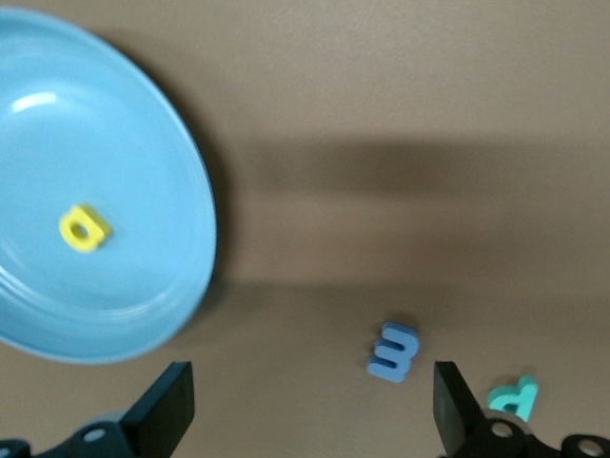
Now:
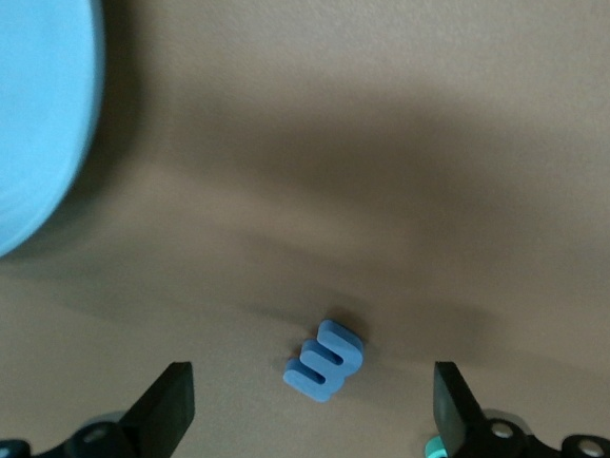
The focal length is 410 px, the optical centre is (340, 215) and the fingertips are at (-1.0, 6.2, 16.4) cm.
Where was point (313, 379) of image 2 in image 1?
[388, 366]
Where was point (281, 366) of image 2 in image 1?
[364, 364]
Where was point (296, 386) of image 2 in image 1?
[378, 375]
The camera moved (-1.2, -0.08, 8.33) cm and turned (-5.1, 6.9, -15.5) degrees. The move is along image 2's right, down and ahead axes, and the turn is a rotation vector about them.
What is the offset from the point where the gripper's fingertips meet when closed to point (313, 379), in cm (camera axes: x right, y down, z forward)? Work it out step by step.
In image 1: (388, 366)
Lens distortion: small
Without the rotation = (388, 366) rotated by (5.1, -6.9, 15.5) degrees = (302, 327)
Parallax in y = 327 - 379 = -52 px
Pixels from centre = 327 - 215 = 112 px
Depth = (focal length · move down - pixels from centre · move ahead) / parallax = (410 · (-0.08) - 112 · 8.33) / (-52) = (-32.8 - 932.96) / (-52) = -965.76 / (-52) = 18.6 cm
Right of the camera = (x - centre x) · depth / focal length = (313 - 340) · 18.6 / 410 = -1.2 cm
Down from the camera = (y - centre y) · depth / focal length = (379 - 215) · 18.6 / 410 = 7.4 cm
Offset = (right, down, depth) - fingertips = (-1.2, 7.4, 18.6) - (-1.0, 6.2, 16.4) = (-0.2, 1.2, 2.2) cm
Would closing now pinch that exact spot? no
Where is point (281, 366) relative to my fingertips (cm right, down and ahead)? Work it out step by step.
In image 1: (364, 364)
Lens distortion: small
Without the rotation = (364, 364) rotated by (5.1, -6.9, 15.5) degrees = (280, 319)
Parallax in y = 319 - 366 = -47 px
Pixels from centre = 319 - 215 = 104 px
Depth = (focal length · move down - pixels from centre · move ahead) / parallax = (410 · (-0.08) - 104 · 8.33) / (-47) = (-32.8 - 866.32) / (-47) = -899.12 / (-47) = 19.1 cm
Right of the camera = (x - centre x) · depth / focal length = (281 - 340) · 19.1 / 410 = -2.7 cm
Down from the camera = (y - centre y) · depth / focal length = (366 - 215) · 19.1 / 410 = 7.0 cm
Offset = (right, down, depth) - fingertips = (-2.7, 7.0, 19.1) - (-1.0, 6.2, 16.4) = (-1.7, 0.8, 2.7) cm
Would closing now pinch that exact spot? no
